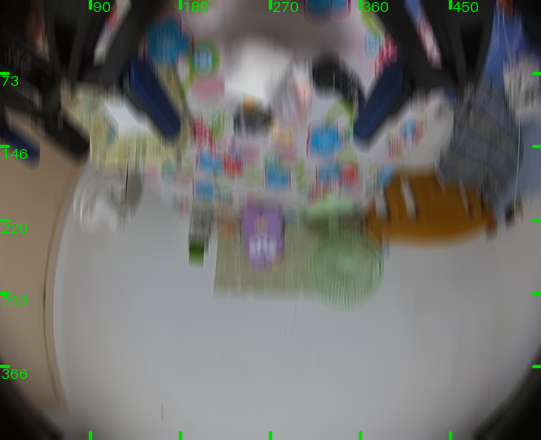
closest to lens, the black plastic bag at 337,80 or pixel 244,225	black plastic bag at 337,80
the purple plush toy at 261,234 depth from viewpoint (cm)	67.3
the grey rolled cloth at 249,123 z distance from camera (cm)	33.2
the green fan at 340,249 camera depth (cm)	52.6
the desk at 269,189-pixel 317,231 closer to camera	desk at 269,189
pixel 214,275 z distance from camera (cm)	73.9
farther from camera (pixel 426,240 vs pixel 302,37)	pixel 426,240
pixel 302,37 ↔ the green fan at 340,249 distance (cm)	49.2
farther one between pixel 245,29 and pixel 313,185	pixel 313,185
